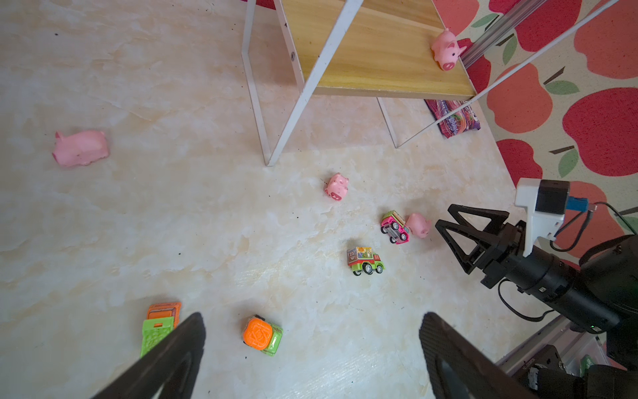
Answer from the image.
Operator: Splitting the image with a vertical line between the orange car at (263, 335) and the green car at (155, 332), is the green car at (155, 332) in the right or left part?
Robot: Left.
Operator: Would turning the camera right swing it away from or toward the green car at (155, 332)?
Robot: Away from.
